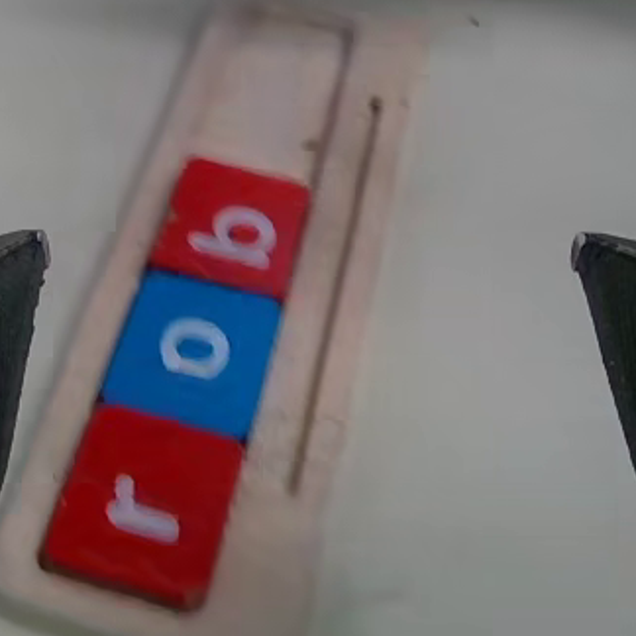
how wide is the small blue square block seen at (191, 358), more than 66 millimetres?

No.

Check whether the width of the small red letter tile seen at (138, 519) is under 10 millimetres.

No.

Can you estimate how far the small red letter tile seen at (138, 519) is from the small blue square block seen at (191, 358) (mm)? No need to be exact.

33

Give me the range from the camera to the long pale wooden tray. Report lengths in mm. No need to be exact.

208

